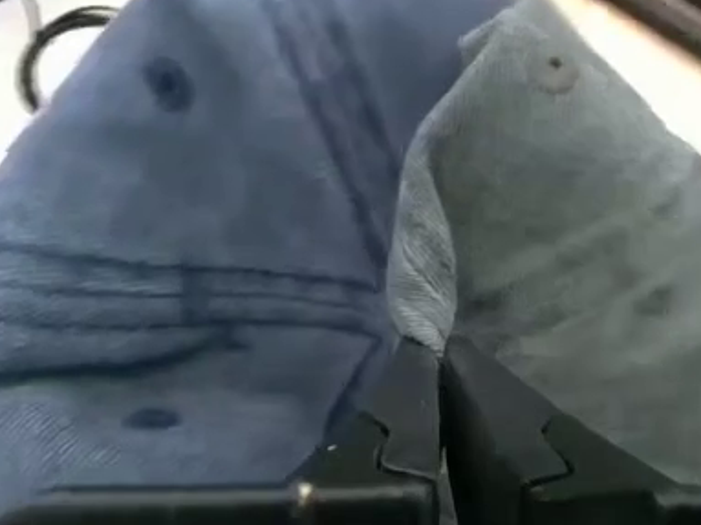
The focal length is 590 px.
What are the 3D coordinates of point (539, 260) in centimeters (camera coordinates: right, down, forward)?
(4.4, 0.0, 13.5)

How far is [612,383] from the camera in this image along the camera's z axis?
0.134 m

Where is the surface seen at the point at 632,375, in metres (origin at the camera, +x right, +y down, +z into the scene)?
(0.065, 0.026, 0.134)

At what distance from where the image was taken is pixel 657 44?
1.576 feet

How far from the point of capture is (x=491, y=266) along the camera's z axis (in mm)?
135

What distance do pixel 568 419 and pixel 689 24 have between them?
1.749ft

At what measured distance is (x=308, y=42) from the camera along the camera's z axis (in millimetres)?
137

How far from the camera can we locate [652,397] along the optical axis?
5.28 inches

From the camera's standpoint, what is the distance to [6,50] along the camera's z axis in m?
1.370

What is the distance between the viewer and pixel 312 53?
0.137 m

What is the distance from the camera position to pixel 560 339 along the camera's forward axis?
0.135m

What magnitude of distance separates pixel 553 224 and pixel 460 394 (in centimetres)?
6.6

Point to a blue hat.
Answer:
(156, 247)

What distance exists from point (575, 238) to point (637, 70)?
0.408m

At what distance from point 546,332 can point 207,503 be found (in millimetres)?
113

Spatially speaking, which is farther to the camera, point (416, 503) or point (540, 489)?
point (540, 489)
